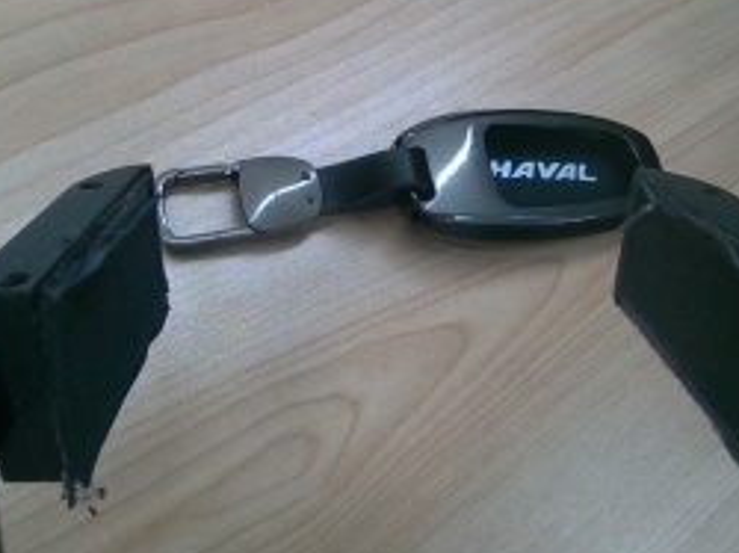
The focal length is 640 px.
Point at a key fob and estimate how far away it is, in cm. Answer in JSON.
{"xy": [533, 167], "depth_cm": 19.0}
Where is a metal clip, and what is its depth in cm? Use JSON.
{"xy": [276, 178], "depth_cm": 16.5}
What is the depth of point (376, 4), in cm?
20.9
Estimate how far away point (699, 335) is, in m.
0.09
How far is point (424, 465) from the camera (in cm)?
15.8
